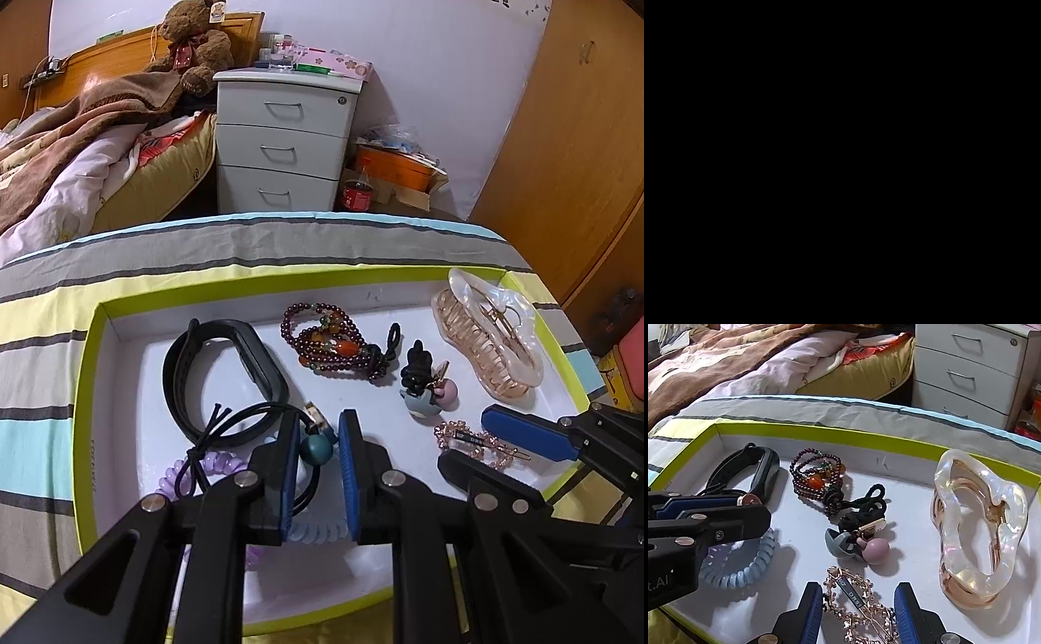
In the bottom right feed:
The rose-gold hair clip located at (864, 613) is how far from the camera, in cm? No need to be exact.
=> 12 cm
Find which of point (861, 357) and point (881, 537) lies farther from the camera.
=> point (861, 357)
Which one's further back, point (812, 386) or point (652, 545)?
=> point (812, 386)
